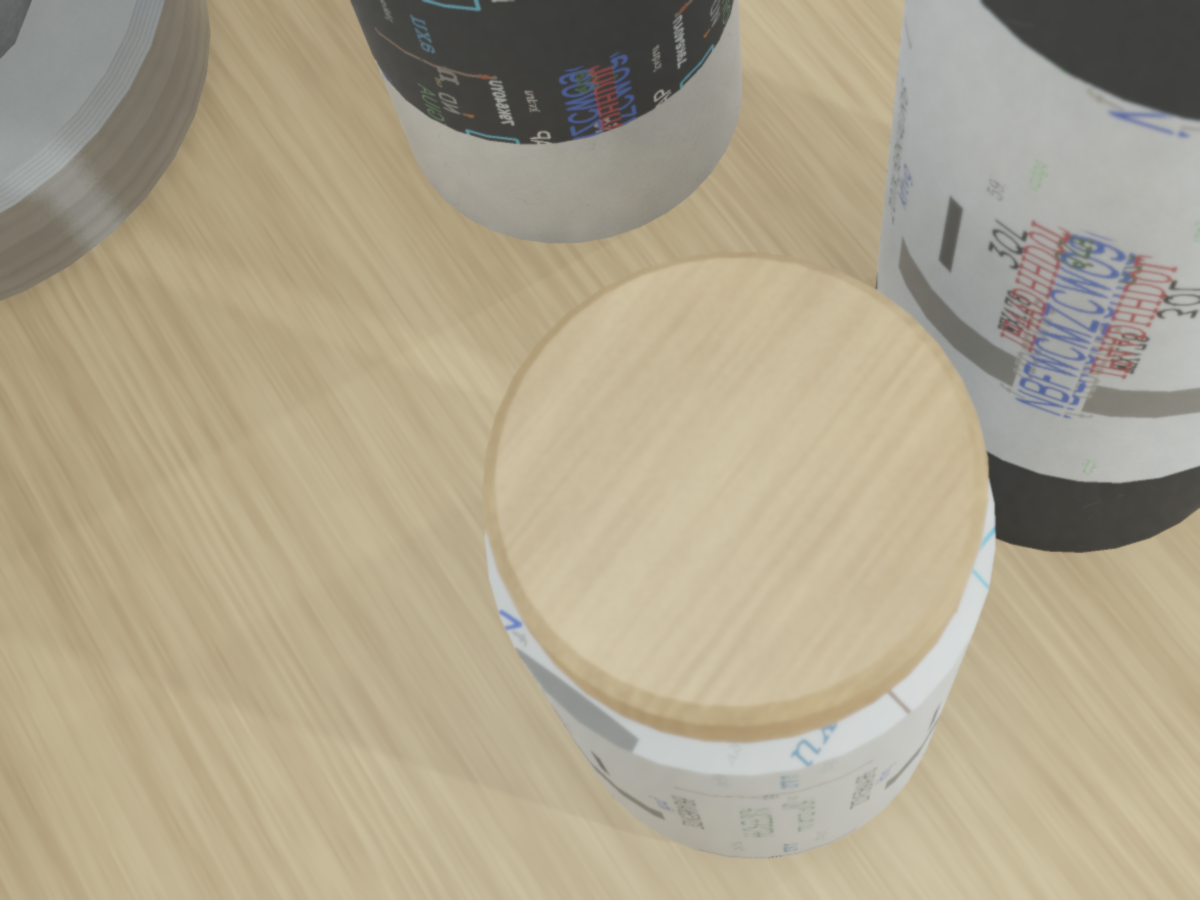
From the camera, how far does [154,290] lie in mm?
357

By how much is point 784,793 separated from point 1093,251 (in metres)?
0.085

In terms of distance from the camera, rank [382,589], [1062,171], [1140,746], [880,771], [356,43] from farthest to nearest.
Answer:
[356,43] → [382,589] → [1140,746] → [880,771] → [1062,171]

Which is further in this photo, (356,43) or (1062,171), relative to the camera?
(356,43)

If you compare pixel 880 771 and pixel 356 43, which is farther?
pixel 356 43

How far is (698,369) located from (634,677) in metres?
0.042

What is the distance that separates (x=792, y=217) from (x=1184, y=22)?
185 millimetres

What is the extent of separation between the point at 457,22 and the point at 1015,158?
0.115 m

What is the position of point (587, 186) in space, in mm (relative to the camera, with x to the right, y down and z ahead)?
(-3, -53, 328)

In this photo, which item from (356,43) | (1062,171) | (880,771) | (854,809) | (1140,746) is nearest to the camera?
(1062,171)

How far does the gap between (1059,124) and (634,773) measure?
10.7 cm

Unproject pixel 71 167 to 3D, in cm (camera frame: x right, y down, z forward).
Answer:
(-10.9, -5.8, 33.6)

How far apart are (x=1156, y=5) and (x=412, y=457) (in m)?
0.203

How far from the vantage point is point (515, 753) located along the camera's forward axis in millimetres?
311

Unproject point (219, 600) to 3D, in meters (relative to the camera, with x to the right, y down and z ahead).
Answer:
(-0.077, 0.030, 0.329)

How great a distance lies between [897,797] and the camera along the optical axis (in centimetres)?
30.0

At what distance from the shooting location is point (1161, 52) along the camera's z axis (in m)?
0.167

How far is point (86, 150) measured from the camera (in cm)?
33.6

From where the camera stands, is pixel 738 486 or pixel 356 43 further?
pixel 356 43

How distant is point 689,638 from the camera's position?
0.199 meters

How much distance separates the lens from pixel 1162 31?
6.48 inches

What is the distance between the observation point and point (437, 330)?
1.133ft

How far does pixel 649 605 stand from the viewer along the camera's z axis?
20.1cm
